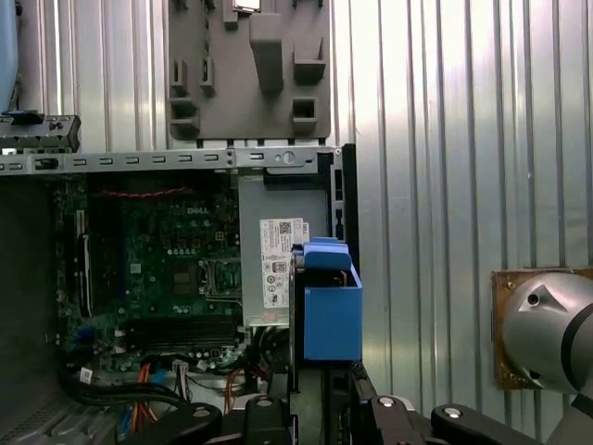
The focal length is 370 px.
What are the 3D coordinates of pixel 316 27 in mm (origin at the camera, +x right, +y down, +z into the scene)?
(25, -257, 469)

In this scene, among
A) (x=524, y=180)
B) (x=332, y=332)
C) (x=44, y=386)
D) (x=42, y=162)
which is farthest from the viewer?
(x=524, y=180)

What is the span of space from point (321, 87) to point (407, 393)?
1.363 feet

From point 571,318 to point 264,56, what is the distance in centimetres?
42.8

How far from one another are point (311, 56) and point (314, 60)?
0.043 meters

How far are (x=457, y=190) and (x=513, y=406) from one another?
299mm

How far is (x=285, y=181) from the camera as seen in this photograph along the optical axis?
314 millimetres

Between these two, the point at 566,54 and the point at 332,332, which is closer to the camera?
the point at 332,332

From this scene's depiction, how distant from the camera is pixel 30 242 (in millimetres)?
411

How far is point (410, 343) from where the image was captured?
481mm

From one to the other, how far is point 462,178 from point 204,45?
376mm

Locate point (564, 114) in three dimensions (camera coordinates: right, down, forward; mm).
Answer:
(357, -149, 482)

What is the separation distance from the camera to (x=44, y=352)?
0.433 metres

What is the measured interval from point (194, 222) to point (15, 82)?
0.914 feet

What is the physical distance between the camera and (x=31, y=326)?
16.15 inches

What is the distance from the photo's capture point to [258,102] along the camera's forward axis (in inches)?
18.45

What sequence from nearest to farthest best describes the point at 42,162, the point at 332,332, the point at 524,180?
the point at 332,332 < the point at 42,162 < the point at 524,180

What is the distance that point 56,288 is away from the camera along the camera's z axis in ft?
1.486

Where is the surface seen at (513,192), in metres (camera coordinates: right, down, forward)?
(0.287, -0.045, 0.481)

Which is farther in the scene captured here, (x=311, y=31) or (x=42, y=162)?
(x=311, y=31)

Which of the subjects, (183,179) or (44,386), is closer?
(183,179)

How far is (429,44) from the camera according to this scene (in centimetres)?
47.9

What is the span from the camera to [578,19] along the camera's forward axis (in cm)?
48.3
